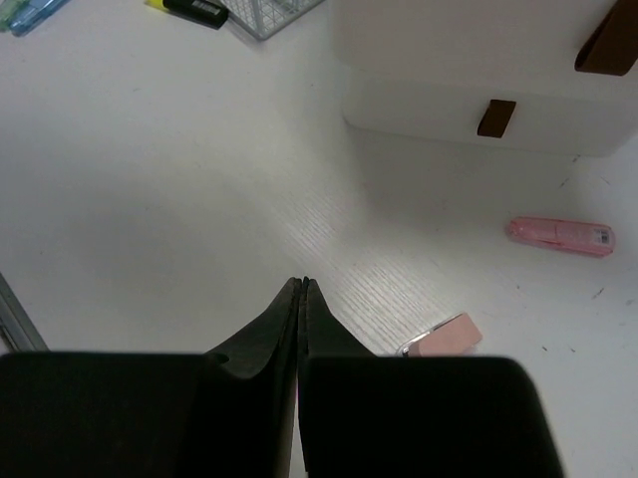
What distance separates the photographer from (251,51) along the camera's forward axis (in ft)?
1.399

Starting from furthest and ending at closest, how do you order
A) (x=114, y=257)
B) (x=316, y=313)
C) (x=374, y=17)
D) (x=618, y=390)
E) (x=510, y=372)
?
1. (x=114, y=257)
2. (x=618, y=390)
3. (x=374, y=17)
4. (x=316, y=313)
5. (x=510, y=372)

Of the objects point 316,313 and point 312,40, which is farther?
point 312,40

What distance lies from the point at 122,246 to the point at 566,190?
409 millimetres

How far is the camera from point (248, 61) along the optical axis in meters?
0.422

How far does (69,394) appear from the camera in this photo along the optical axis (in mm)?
32

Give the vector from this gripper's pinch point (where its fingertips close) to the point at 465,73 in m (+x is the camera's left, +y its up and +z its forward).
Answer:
(-0.085, 0.109, 0.060)

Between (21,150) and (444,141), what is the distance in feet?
1.387

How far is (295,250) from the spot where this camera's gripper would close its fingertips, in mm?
196

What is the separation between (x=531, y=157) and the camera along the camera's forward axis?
1.210 feet

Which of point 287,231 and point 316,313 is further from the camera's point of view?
point 287,231

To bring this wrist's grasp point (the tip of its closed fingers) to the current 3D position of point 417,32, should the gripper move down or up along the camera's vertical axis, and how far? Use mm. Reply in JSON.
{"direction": "up", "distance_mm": 122}

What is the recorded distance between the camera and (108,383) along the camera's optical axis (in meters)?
0.032

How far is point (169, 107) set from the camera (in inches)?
15.89

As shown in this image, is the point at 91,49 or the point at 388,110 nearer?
the point at 388,110

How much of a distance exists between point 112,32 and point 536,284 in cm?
51.8

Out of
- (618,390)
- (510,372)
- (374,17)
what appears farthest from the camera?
(618,390)

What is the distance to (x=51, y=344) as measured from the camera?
322mm

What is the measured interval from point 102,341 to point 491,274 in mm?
332

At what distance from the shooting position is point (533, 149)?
0.368 meters

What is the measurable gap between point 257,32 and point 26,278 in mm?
335

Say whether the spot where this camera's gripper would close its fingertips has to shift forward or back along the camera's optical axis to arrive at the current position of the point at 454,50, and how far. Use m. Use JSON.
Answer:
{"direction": "forward", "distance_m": 0.047}

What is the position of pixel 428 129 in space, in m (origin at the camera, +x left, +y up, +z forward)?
(-0.103, 0.109, 0.367)

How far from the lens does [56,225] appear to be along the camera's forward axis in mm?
360

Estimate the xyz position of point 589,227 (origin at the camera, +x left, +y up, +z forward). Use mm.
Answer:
(-230, 15, 329)

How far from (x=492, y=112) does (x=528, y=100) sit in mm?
27

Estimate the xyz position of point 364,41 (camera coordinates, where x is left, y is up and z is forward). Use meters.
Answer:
(-0.024, 0.108, 0.205)
